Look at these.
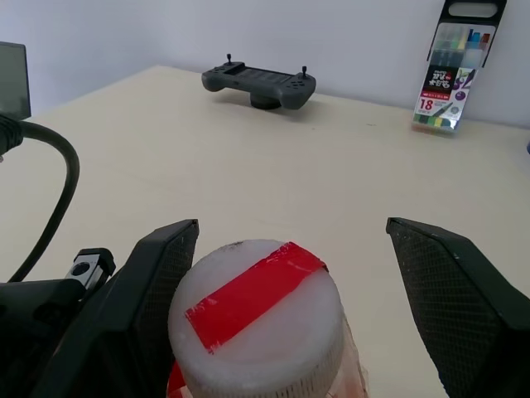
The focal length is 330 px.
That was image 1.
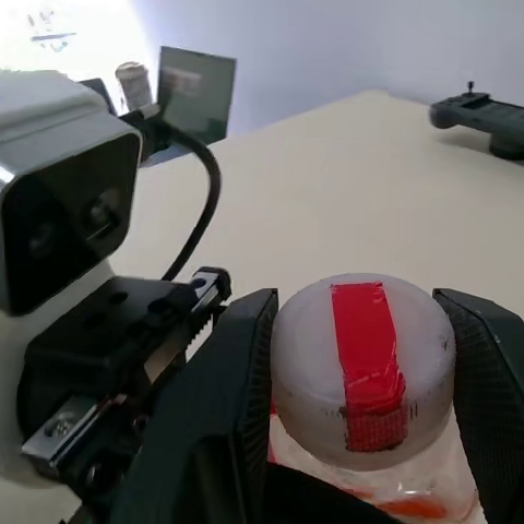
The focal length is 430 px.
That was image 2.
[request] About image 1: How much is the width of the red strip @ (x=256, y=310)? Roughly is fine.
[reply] ~1 centimetre.
